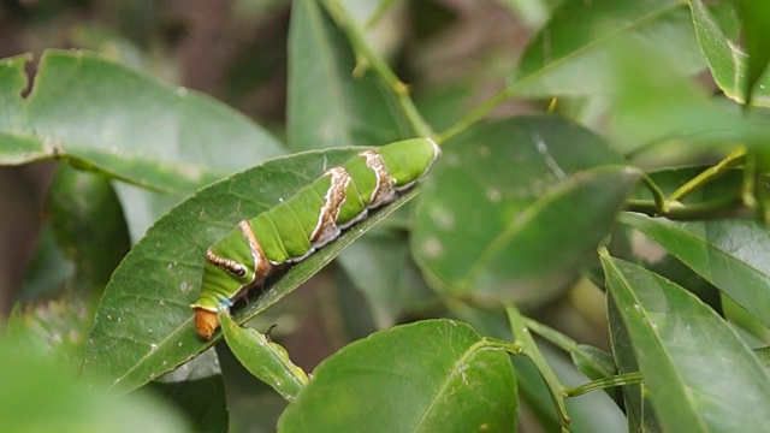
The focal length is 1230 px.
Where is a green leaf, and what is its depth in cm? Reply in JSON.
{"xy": [177, 267], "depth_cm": 18.2}
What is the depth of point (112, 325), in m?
0.178
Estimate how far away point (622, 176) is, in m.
0.144
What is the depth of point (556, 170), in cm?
15.9
